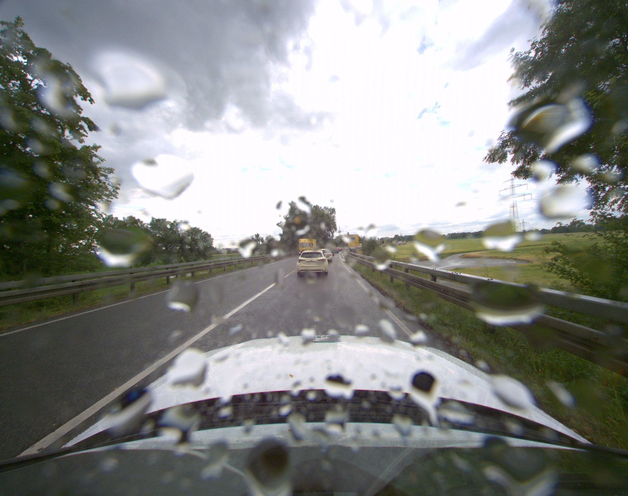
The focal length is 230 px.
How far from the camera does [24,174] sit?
22.3 feet

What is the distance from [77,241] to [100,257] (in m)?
1.50

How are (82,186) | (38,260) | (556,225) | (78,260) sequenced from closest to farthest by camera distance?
(556,225), (38,260), (82,186), (78,260)

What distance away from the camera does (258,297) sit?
294 inches

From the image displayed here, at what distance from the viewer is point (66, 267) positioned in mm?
10120

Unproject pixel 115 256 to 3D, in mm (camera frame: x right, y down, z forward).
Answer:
(-49771, 2450, 57578)

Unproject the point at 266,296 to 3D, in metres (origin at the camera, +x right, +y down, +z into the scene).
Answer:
(-1.67, 1.57, 7.52)

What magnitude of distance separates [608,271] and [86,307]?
1166 centimetres

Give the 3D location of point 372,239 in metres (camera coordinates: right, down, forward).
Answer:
(6.40, -0.80, 27.70)

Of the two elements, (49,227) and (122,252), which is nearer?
(49,227)

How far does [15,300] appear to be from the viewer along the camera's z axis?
17.5 ft

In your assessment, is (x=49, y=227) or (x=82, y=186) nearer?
(x=49, y=227)

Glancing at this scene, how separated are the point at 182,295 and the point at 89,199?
662cm

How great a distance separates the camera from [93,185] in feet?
31.4

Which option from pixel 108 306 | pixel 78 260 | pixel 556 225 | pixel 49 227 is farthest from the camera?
pixel 78 260

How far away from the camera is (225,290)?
8.77 m

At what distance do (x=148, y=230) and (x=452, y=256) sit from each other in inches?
3087

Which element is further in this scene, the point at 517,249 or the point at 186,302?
the point at 517,249

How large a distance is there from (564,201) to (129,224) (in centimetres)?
7395

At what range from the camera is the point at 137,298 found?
7570 millimetres

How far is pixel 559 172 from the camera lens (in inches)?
276

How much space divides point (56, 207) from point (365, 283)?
38.6ft

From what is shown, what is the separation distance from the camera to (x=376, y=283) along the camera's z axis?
918 cm
